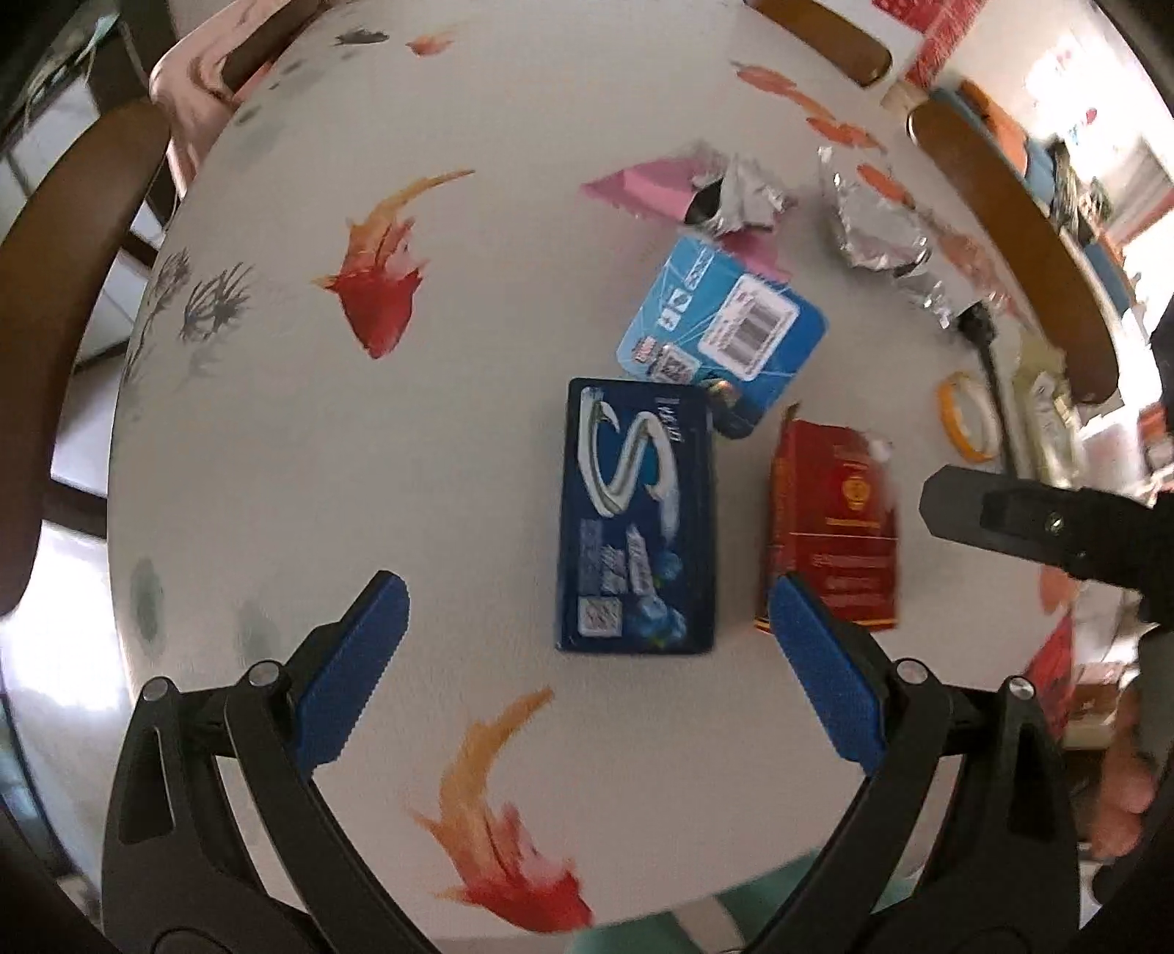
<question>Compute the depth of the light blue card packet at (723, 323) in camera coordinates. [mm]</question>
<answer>150</answer>
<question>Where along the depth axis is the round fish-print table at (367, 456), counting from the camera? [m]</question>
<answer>0.147</answer>
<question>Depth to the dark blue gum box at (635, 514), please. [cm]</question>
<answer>13.6</answer>
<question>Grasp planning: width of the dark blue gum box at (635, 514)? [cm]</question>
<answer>4.9</answer>
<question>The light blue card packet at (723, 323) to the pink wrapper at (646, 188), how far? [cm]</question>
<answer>5.6</answer>
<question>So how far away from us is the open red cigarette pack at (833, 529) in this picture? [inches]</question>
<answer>5.4</answer>
